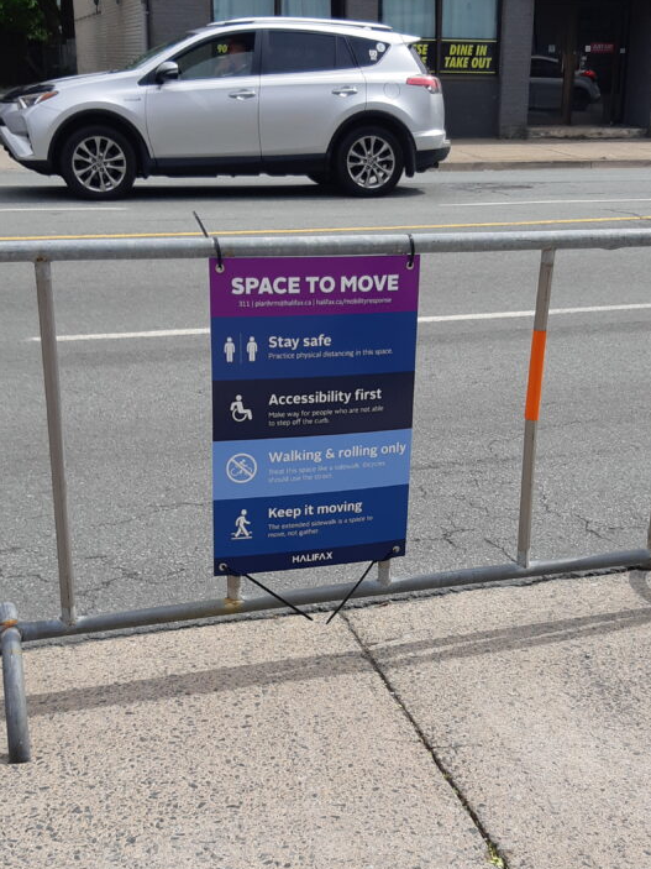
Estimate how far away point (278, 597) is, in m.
3.90
